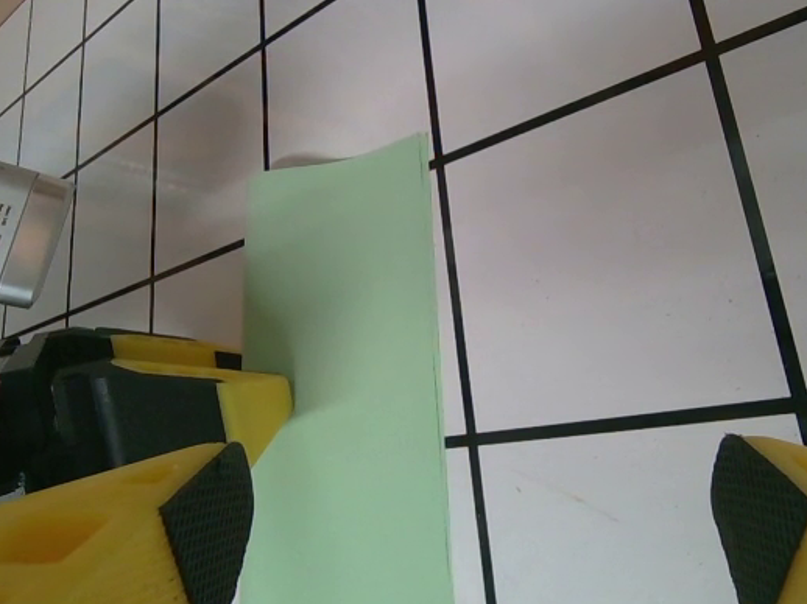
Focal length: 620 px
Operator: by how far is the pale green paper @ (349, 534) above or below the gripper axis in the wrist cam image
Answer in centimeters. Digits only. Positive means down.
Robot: 12.5
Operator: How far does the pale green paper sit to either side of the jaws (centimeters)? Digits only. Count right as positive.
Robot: -4.6
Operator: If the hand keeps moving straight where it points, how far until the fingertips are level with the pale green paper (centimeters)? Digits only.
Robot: 8.7
